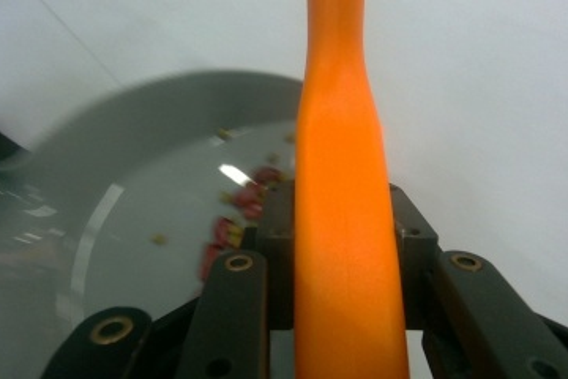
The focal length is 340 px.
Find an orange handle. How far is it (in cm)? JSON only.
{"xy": [349, 308], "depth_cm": 7.0}
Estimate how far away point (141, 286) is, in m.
0.157
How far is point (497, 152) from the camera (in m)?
0.164
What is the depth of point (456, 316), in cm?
6.1
